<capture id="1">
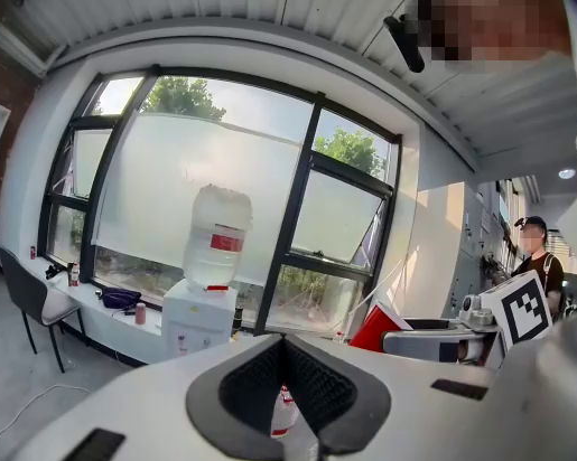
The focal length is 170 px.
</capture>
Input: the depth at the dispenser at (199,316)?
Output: around 0.57 m
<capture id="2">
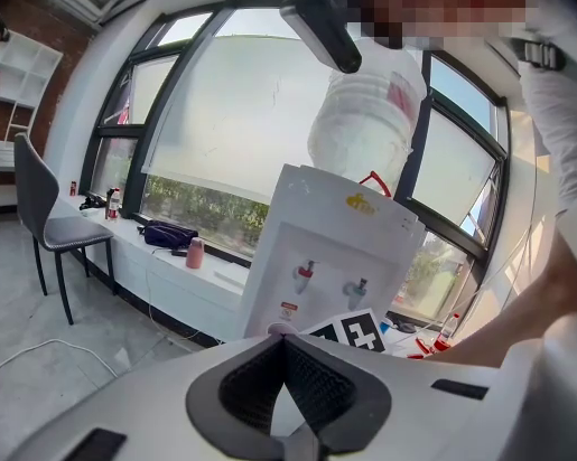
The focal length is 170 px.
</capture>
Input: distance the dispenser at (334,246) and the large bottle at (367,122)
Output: around 0.26 m
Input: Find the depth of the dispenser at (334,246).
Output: around 0.28 m
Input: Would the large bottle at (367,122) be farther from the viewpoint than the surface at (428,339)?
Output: no
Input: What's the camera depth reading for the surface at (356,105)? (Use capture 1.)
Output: around 1.42 m
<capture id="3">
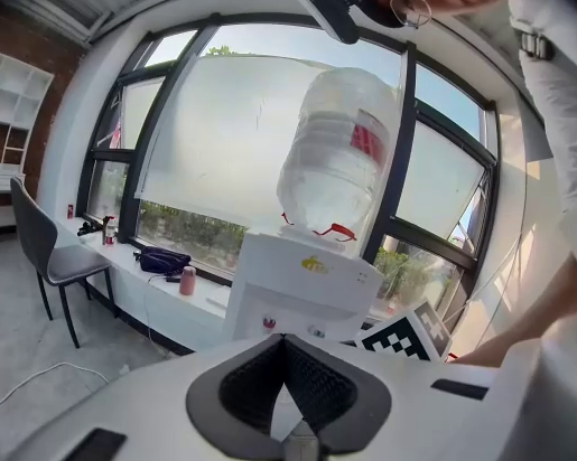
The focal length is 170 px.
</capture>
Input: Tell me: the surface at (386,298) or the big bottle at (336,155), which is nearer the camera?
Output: the big bottle at (336,155)
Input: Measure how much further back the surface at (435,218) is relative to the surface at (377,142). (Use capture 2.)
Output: around 0.51 m
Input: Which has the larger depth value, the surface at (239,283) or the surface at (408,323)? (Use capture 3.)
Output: the surface at (239,283)
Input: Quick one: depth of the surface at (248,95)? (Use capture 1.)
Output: around 1.35 m
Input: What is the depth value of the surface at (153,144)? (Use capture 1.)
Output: around 1.18 m
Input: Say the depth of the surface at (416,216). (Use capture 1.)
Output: around 1.19 m
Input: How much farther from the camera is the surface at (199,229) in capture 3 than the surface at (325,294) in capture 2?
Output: 0.76 m
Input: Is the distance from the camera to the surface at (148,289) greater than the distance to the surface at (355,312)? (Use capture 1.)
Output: no
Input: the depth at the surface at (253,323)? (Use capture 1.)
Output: around 1.22 m
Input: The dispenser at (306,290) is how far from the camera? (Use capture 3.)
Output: around 0.31 m
